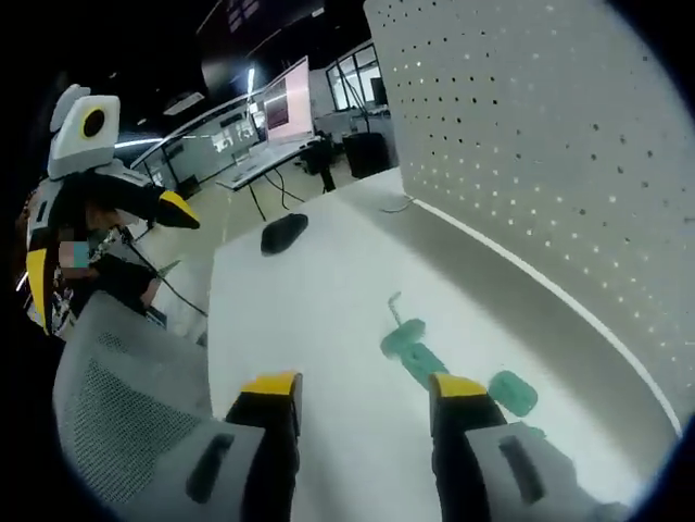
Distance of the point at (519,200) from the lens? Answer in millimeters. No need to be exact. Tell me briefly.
From the viewpoint of this photo, the point at (519,200) is 190 millimetres away.
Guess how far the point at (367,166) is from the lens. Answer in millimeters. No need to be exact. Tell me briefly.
The point at (367,166) sits 2438 millimetres from the camera.
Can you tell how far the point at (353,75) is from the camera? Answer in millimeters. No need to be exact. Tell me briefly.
The point at (353,75) lies at roughly 4249 millimetres from the camera.
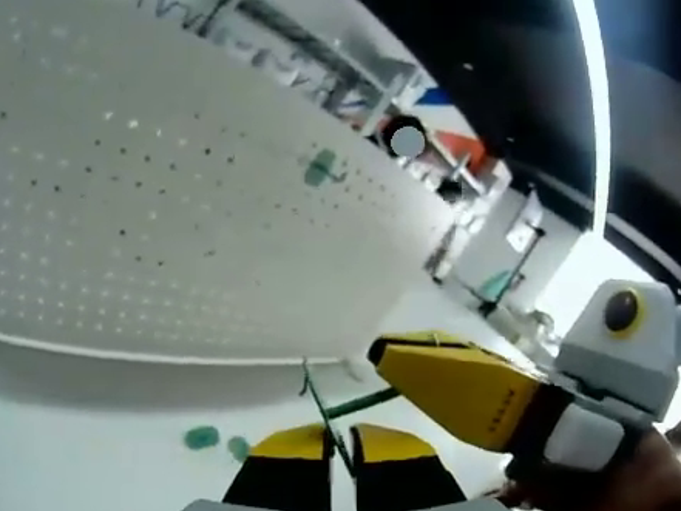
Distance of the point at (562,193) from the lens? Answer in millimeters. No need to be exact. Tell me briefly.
From the viewpoint of this photo, the point at (562,193) is 4274 millimetres away.
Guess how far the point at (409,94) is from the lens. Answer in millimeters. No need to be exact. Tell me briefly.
The point at (409,94) sits 2840 millimetres from the camera.
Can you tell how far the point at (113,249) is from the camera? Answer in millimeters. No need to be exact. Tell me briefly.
The point at (113,249) lies at roughly 270 millimetres from the camera.
